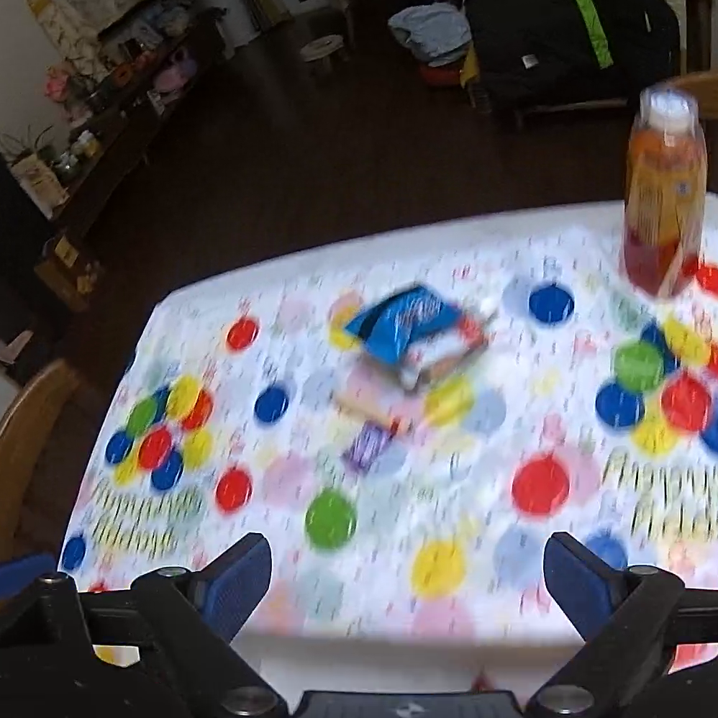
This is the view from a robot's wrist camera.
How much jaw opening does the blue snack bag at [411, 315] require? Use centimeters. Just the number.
4
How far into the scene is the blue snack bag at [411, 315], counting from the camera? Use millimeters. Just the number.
424
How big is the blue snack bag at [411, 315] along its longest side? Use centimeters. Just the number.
7
